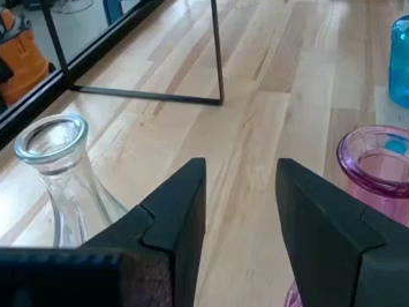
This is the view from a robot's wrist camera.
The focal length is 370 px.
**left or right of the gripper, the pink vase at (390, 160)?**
right

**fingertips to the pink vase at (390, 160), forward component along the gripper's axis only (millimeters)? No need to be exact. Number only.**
21

